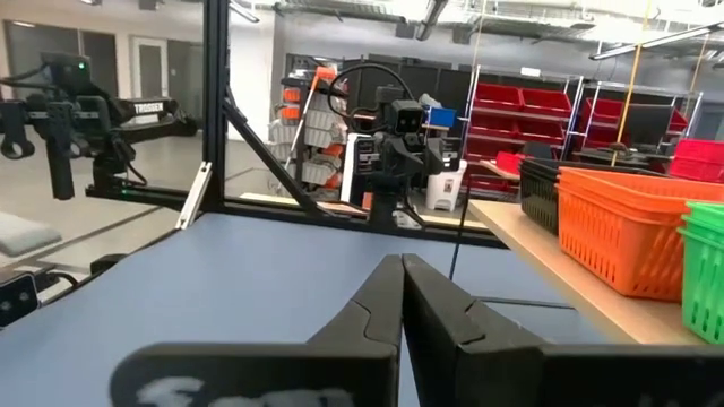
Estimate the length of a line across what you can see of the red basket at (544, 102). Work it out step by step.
Real size ~ 48.6 cm
Opposite edges: (523, 101), (570, 105)
Apparent size = sqrt((570 - 523)**2 + (105 - 101)**2) = 47 px
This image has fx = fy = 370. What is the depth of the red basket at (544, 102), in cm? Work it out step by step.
Distance from the camera = focal length * real size / apparent size = 370 * 48.6 / 47 = 382.6 cm
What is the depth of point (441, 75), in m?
3.950
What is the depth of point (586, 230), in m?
0.274
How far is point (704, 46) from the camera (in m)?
3.595
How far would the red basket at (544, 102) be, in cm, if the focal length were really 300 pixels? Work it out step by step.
Distance from the camera = focal length * real size / apparent size = 300 * 48.6 / 47 = 310.2 cm
